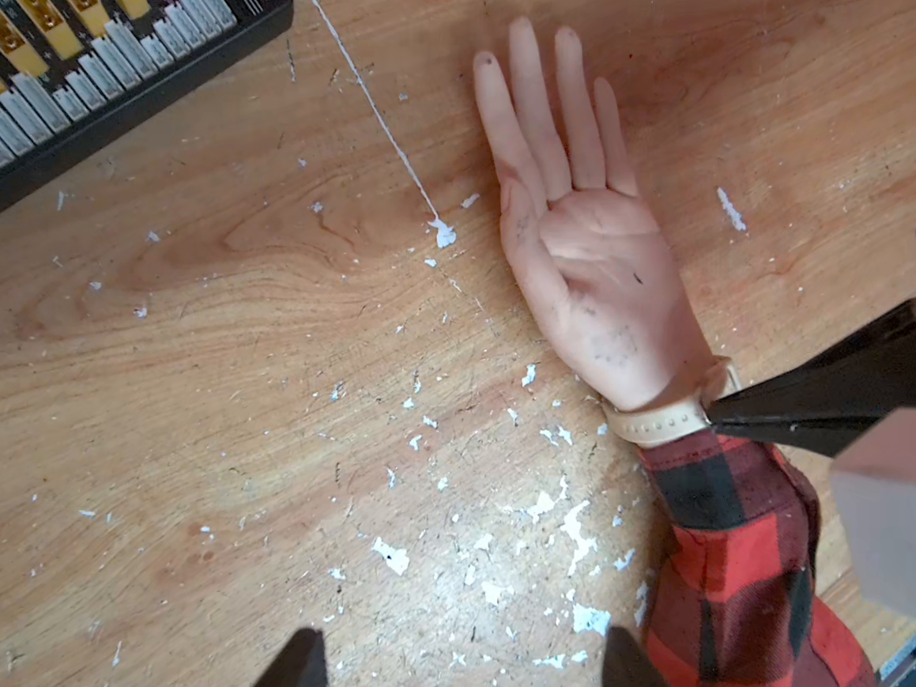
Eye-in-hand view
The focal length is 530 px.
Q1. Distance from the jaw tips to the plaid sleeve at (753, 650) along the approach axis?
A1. The remaining forward travel before the fingers are even with the plaid sleeve at (753, 650) is 0.095 meters.

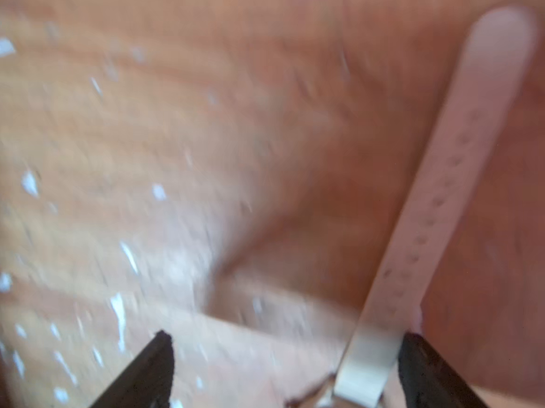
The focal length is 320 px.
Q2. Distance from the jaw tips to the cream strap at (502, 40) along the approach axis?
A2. The remaining forward travel before the fingers are even with the cream strap at (502, 40) is 0.019 meters.

